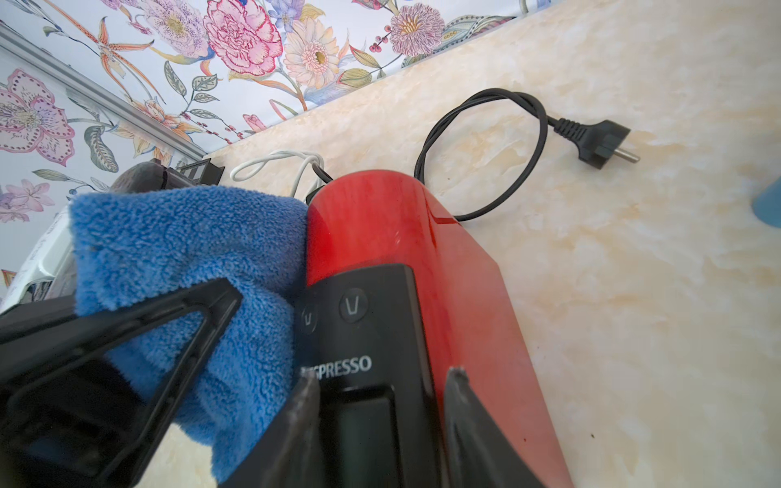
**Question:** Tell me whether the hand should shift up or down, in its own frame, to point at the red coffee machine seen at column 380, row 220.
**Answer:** up

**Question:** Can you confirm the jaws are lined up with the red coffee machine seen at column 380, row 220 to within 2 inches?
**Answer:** yep

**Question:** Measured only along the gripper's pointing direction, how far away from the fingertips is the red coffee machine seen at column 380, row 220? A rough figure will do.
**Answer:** around 6 centimetres

